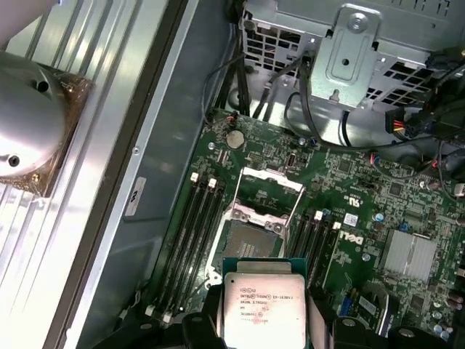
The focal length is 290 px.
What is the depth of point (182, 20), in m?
0.182
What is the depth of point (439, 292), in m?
0.293
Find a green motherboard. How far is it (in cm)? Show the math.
Position in the image: (376, 236)
Edge pixels: (175, 206), (449, 290)
Size in pixels = √((449 − 175)² + (290 − 206)²) = 287 px
Real size ≈ 30.0 cm
Depth = focal length × real size / size in pixels = 290 × 30.0 / 287 = 30.3 cm
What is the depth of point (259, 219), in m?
0.306
